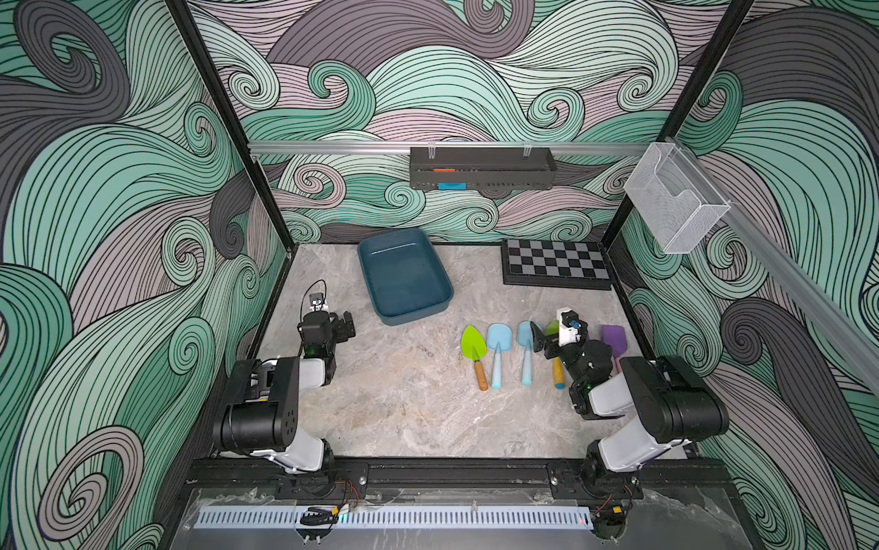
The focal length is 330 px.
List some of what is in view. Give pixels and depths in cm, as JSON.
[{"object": "black folding chessboard", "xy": [549, 263], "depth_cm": 112.5}]
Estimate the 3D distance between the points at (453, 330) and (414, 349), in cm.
13.2
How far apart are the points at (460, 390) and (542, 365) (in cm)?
24.4
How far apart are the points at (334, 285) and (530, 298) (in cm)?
65.3
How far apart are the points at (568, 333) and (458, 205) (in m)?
0.568
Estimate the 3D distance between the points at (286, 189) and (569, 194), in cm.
94.5
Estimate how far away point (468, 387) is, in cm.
89.2
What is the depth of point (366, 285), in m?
1.030
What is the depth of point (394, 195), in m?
1.128
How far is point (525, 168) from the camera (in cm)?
96.4
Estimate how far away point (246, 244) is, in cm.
101.3
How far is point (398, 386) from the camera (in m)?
0.895
